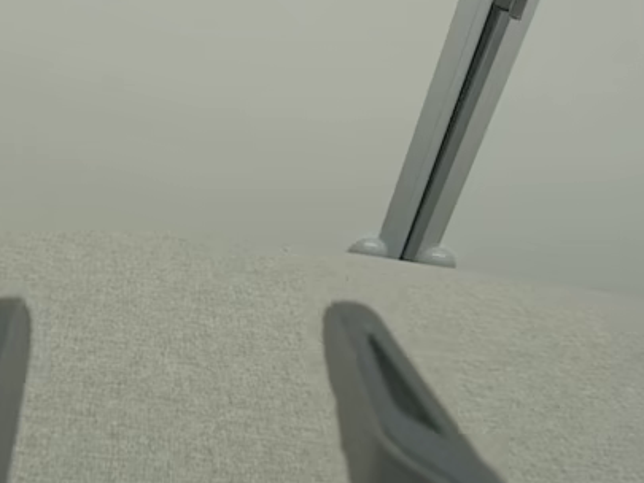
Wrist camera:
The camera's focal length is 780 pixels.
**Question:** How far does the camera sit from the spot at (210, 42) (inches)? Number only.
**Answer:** 26.3

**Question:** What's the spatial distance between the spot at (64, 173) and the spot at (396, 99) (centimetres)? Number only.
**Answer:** 31.1

